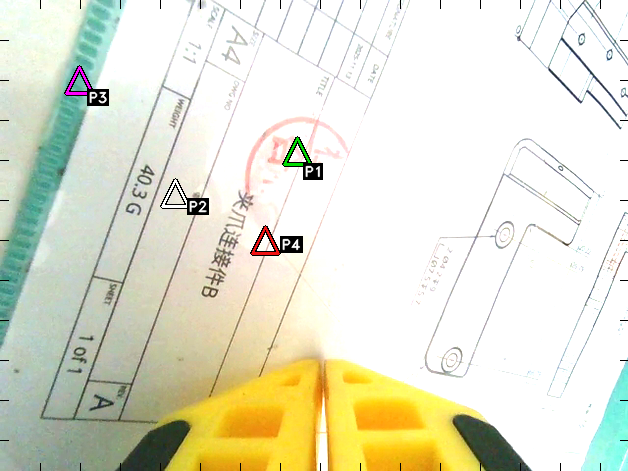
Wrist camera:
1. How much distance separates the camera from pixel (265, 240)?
around 0.078 metres
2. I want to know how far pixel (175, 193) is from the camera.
around 0.068 metres
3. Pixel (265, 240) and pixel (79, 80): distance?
around 0.041 metres
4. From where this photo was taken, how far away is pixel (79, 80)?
around 0.059 metres
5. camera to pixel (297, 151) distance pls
around 0.077 metres
